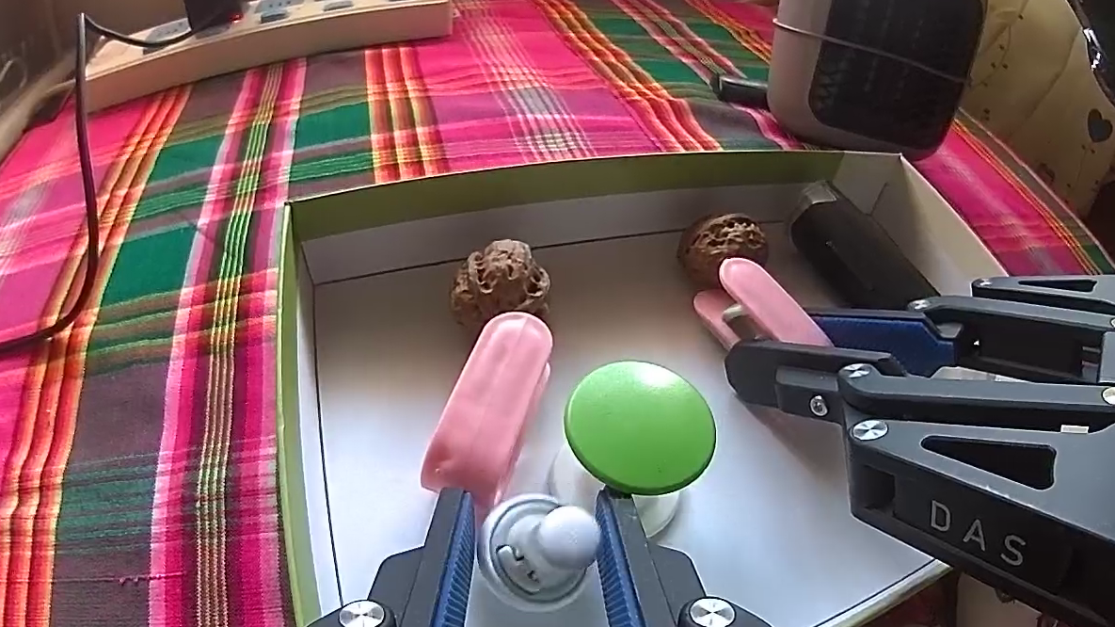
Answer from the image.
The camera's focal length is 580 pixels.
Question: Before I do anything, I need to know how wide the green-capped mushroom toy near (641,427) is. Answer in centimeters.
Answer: about 3.2 centimeters

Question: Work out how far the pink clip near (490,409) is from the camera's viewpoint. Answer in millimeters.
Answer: about 128 millimeters

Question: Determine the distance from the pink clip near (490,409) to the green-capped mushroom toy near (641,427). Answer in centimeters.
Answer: about 3.3 centimeters

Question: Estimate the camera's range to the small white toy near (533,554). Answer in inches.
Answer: about 4.3 inches

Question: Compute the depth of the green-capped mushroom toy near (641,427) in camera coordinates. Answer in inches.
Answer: about 4.7 inches

